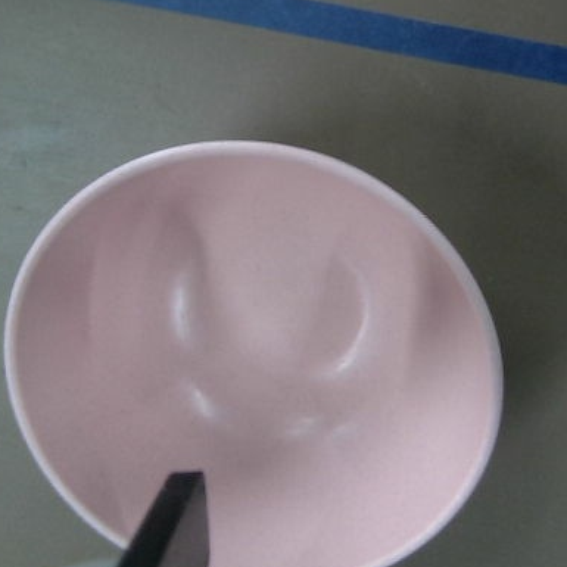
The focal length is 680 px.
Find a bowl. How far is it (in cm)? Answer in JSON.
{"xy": [240, 312], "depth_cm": 21.6}
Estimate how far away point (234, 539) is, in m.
0.19
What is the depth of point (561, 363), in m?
0.21
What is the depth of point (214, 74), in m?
0.20
